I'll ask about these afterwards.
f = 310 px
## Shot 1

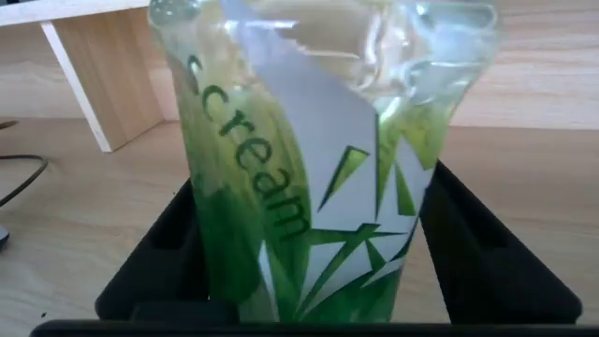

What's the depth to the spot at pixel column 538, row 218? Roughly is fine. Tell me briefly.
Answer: About 222 mm from the camera.
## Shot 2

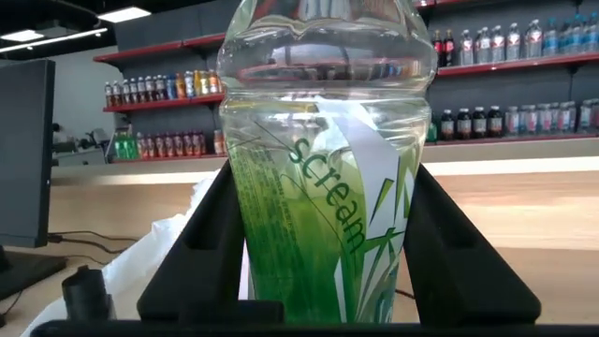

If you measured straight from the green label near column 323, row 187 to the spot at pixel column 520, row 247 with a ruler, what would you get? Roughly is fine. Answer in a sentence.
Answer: It comes to 564 mm.
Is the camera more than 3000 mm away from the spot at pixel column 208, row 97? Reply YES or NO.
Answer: NO
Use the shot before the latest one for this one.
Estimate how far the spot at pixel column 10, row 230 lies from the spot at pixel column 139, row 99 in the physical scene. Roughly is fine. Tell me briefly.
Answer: 220 mm or so.
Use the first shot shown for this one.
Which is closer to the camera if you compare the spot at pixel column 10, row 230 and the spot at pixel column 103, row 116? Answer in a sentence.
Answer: The spot at pixel column 10, row 230 is in front.
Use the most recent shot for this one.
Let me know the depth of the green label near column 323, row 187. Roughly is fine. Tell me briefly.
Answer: About 83 mm.
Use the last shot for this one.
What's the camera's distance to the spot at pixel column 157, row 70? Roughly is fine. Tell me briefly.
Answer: Estimated at 2272 mm.
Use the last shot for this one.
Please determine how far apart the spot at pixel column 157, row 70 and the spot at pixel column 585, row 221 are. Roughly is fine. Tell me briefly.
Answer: About 2489 mm apart.
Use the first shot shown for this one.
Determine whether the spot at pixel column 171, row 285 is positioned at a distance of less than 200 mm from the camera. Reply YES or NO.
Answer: YES
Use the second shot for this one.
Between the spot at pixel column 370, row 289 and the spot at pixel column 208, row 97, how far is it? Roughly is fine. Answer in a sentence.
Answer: It comes to 2154 mm.
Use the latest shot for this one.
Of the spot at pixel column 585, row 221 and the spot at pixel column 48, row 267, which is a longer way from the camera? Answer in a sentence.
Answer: The spot at pixel column 48, row 267 is the farther one.
